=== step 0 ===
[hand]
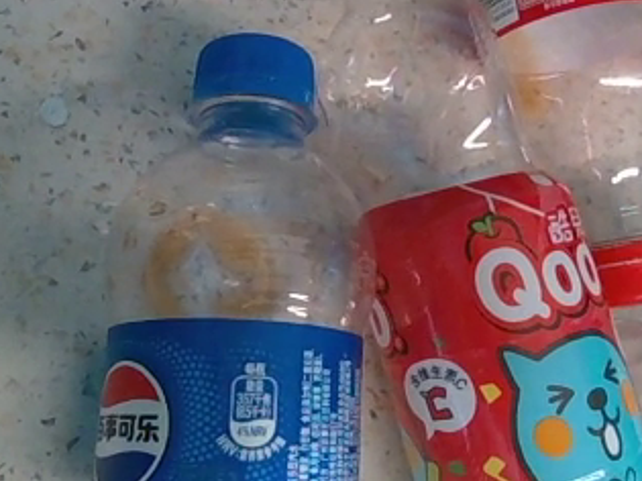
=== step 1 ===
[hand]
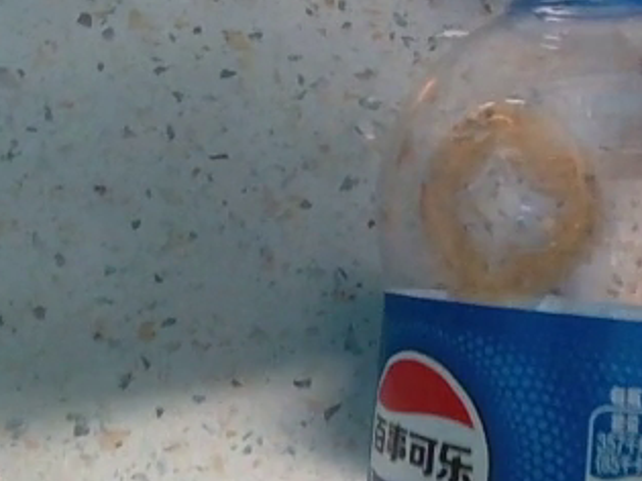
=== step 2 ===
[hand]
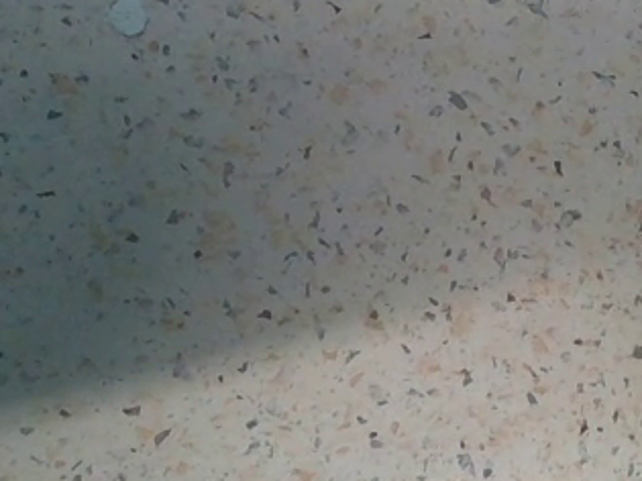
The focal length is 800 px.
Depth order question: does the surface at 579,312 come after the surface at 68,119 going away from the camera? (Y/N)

Y

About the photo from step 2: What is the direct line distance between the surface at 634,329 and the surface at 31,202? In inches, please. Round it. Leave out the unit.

5

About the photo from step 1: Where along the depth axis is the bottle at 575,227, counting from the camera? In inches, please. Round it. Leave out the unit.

4

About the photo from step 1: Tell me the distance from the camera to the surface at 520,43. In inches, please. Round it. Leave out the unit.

5

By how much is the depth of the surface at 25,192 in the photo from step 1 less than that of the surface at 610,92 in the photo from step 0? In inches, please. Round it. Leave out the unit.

3

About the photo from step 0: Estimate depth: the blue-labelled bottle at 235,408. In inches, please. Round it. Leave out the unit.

6

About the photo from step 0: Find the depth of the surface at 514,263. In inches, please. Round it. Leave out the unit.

7

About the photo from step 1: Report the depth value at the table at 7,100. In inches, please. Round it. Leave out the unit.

5

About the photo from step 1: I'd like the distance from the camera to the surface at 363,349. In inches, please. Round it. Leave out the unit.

6

